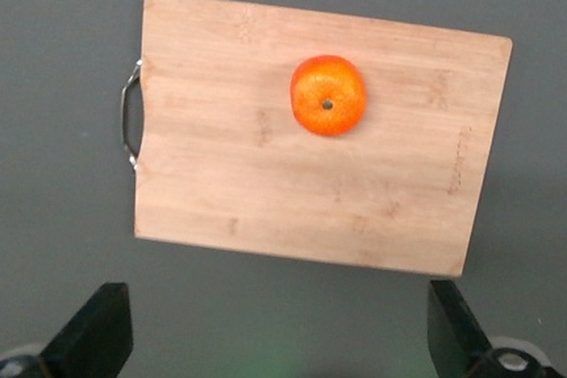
Prompt: Which horizontal side of the cutting board seen at (x=232, y=175) does the robot's hand occupy in the photo?
Response: Right

Prompt: With fingertips that can travel 11 centimeters in a straight line, would the gripper fail to reach the orange seen at (x=328, y=92)? Reply YES or NO.
Response: YES

Prompt: To bring the orange seen at (x=328, y=92) over to the cutting board seen at (x=232, y=175), does the robot need to move it down or up in the image?
Response: Down

